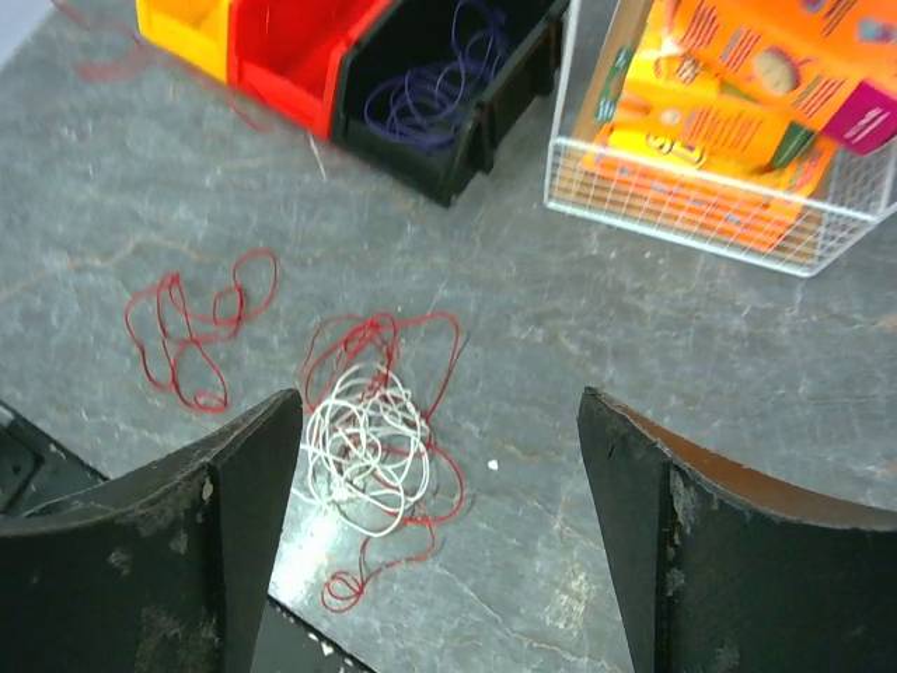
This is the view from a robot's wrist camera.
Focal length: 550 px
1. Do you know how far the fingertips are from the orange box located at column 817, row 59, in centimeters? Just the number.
28.7
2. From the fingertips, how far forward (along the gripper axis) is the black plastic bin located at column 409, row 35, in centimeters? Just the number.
38.6
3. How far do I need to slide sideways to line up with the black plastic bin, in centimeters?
left 2.2
